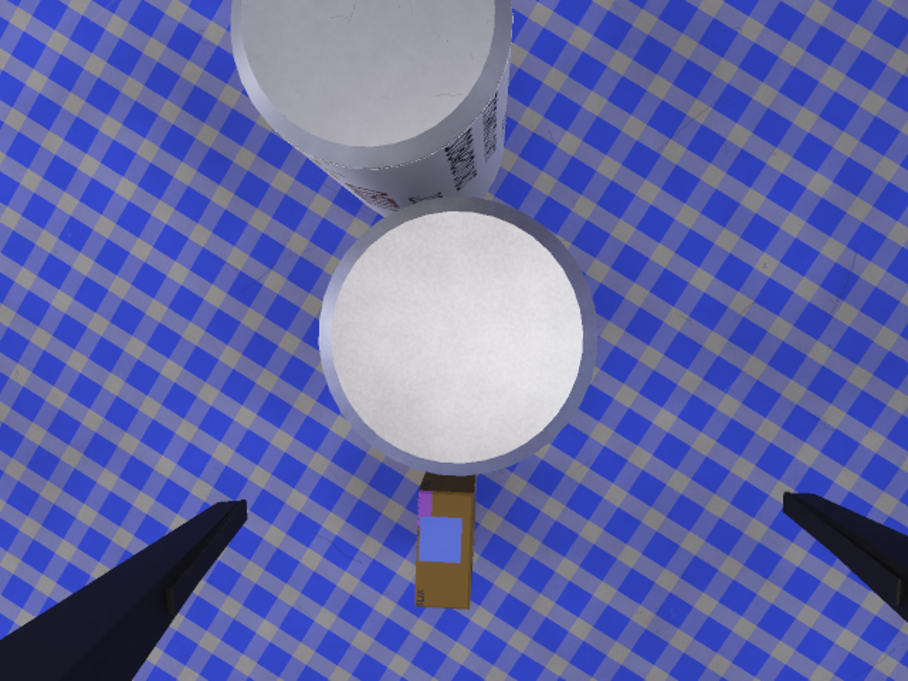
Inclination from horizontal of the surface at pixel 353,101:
0 deg
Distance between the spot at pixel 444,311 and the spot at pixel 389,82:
53mm
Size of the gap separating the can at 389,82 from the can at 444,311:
9mm
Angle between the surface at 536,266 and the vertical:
90 deg
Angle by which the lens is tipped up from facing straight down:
4 deg
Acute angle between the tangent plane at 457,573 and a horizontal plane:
0 deg
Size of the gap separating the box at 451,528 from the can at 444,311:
20mm
